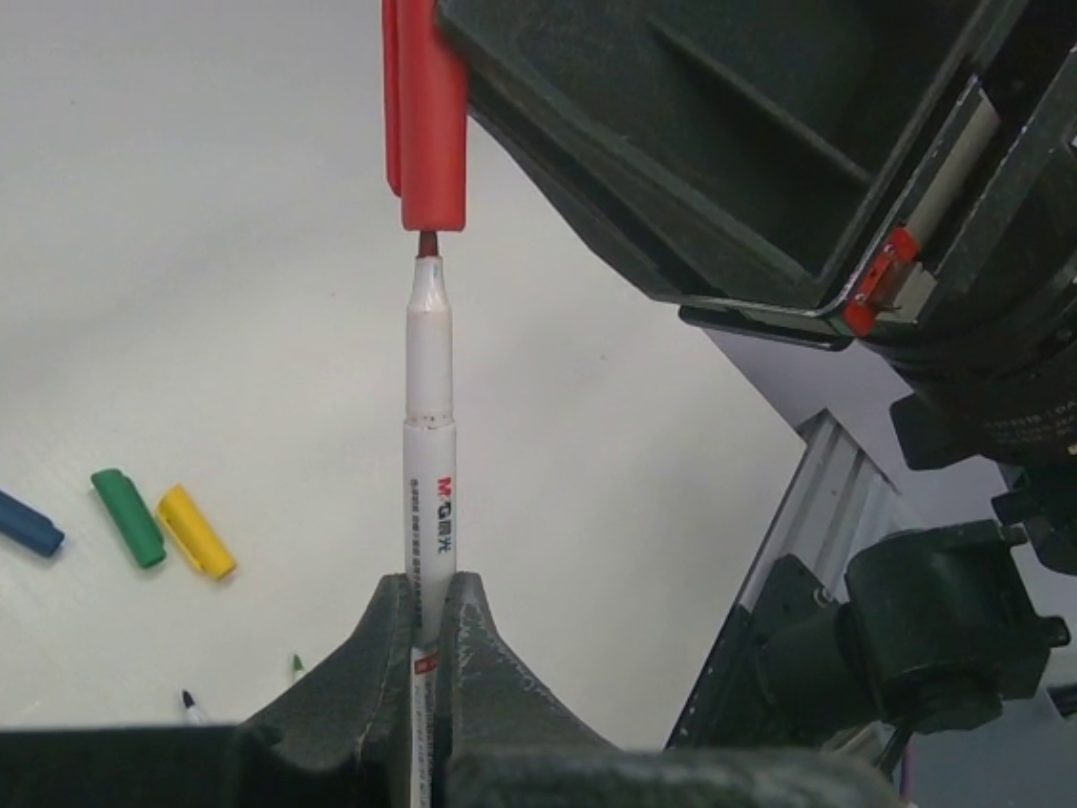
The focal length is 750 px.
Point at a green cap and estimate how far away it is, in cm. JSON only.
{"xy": [115, 488], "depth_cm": 28.9}
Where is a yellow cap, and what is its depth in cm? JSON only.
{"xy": [180, 514], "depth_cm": 29.9}
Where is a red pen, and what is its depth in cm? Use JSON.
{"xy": [424, 75], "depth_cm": 11.6}
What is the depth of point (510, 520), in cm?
40.3
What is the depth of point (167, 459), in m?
0.316
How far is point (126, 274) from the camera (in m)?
0.350
